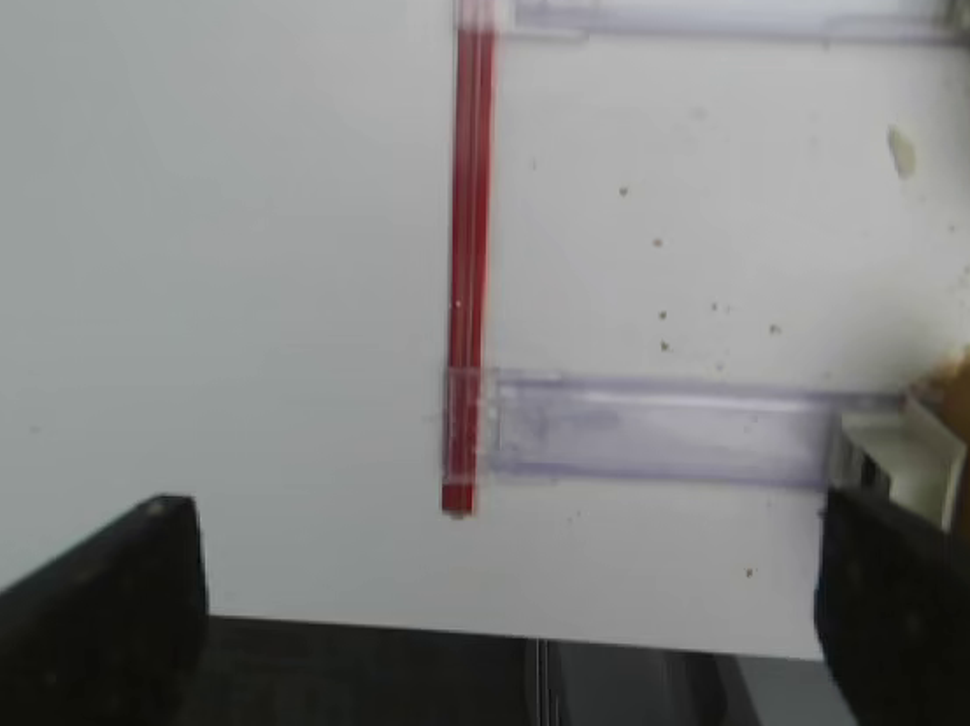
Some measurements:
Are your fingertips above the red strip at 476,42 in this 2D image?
No.
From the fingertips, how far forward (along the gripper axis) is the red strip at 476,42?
6.1 in more.
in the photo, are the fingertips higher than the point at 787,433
No.
